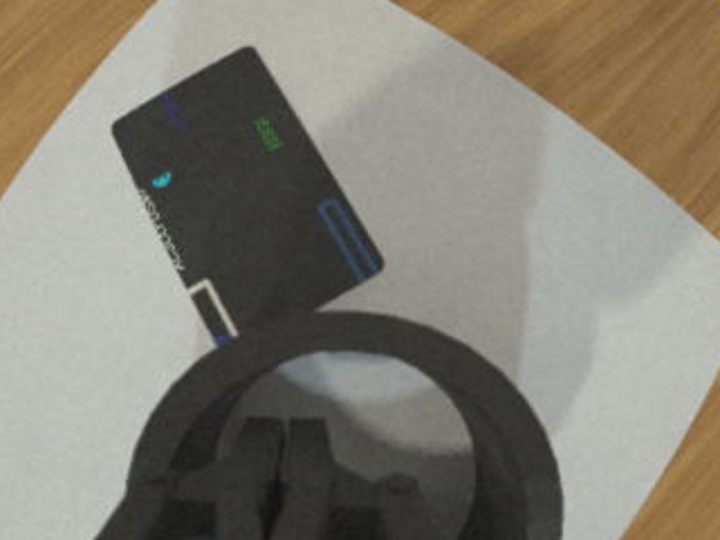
1. How far from the card seen at (243, 198) is the point at (602, 247) in centimeters? Tell me briefly.
Looks like 11.0 cm.
2. depth from camera for the card seen at (243, 198)
Answer in centimeters. Answer in a sentence.
The camera is 15.4 cm from the card seen at (243, 198).
3. What is the depth value of the point at (505, 281) in centimeters? Tell me briefly.
Approximately 15.3 cm.
4. In this picture, how far from the camera is the point at (602, 247) in centimeters? Answer in a sentence.
That's 15.5 cm.
5. Tell me the distance between the camera and the point at (335, 299). Answer in centimeters. Tell me briefly.
Looks like 15.1 cm.
6. Taking depth into account, what's the distance between the point at (447, 330) and the point at (505, 281) in centimeters? Tell me briefly.
Looks like 2.3 cm.
7. Looking at this photo, what's the depth of the point at (447, 330) in centimeters? Tell me briefly.
15.1 cm from the camera.
8. From where this photo was taken, how far away is the point at (77, 525) in centimeters? Tell me briefly.
About 14.0 cm.
